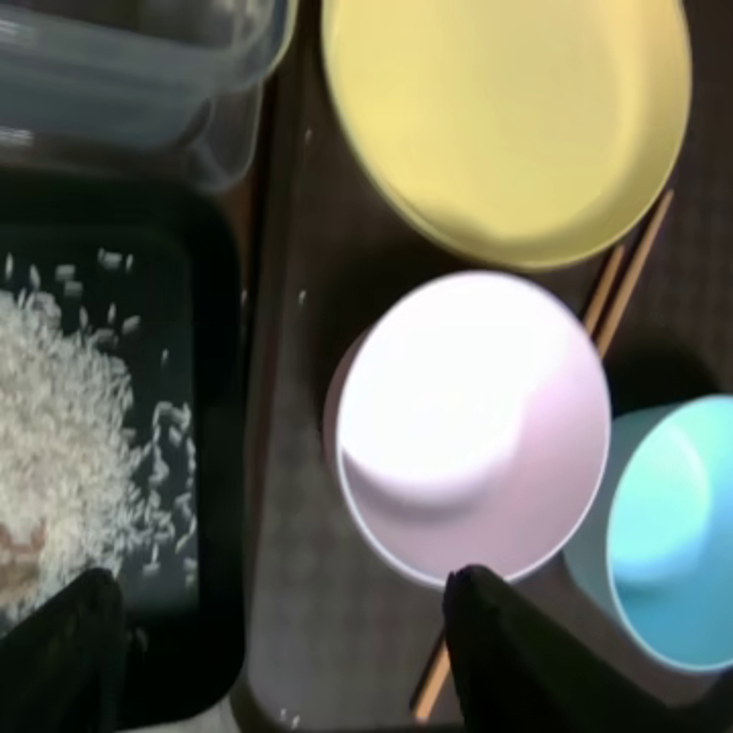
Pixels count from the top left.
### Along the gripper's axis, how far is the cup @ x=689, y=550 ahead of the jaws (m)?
about 0.189 meters

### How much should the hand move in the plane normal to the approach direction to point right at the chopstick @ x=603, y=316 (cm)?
15.7 centimeters right / 4.6 centimeters down

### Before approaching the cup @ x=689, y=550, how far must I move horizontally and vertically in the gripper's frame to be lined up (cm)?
20.8 centimeters right / 15.8 centimeters down

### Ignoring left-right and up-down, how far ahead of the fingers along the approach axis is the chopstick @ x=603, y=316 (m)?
about 0.228 meters

